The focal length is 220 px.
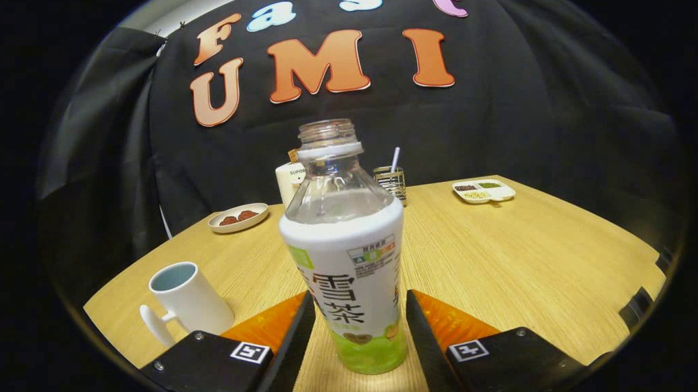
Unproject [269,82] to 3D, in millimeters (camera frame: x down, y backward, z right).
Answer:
(-468, -674, -290)

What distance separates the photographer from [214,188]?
0.85 metres

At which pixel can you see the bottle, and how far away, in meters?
(344, 248), 0.089 meters

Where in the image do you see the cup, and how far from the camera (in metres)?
(188, 299), 0.169 metres

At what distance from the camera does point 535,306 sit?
0.15 m

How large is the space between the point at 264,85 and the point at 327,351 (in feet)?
2.83

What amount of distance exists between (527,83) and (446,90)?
0.39m

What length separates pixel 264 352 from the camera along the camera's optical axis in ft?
0.21

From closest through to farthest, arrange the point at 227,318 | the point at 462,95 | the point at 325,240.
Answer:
the point at 325,240, the point at 227,318, the point at 462,95

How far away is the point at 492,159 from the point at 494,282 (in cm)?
61.3

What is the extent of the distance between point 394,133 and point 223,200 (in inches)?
29.41

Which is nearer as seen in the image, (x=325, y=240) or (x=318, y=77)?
(x=325, y=240)

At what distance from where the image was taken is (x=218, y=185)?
83.9 centimetres

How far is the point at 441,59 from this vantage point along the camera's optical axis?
57.6 cm

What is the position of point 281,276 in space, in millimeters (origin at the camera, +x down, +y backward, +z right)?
(147, -330, -110)

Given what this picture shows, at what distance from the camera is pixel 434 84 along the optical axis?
0.61 meters

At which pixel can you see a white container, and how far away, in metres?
(290, 180), 0.475 metres

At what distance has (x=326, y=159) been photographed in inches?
3.95

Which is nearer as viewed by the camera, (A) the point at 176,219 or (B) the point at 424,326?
(B) the point at 424,326

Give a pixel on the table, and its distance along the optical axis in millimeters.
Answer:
(519, 269), 220 millimeters

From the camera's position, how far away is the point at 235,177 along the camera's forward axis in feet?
2.67
